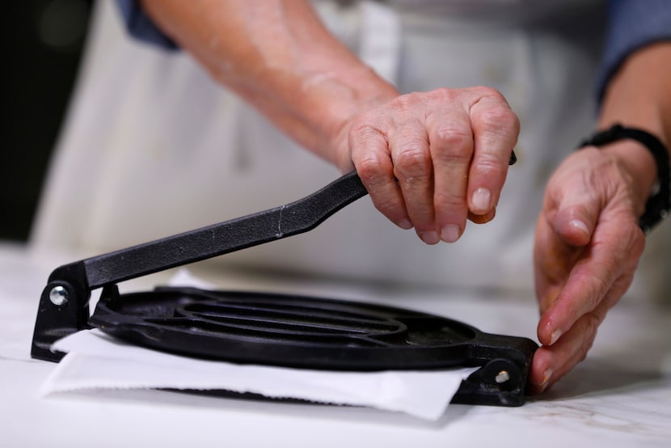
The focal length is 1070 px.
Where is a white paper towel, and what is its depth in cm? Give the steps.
Pixel: (241, 378)
Opposite edges: (53, 348), (451, 394)
Span in the image = √((451 − 53)² + (394 − 348)²) = 401 px
Actual span ≈ 20.0 cm
Depth = focal length × actual span / span in the image = 1070 × 20.0 / 401 = 53.4 cm
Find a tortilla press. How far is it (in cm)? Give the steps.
Pixel: (274, 313)
Opposite edges: (52, 276), (533, 353)
Span in the image = √((533 − 52)² + (353 − 276)²) = 487 px
Actual span ≈ 26.3 cm
Depth = focal length × actual span / span in the image = 1070 × 26.3 / 487 = 57.8 cm
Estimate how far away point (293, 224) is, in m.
0.573
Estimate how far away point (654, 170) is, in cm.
80.2
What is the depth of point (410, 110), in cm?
60.7
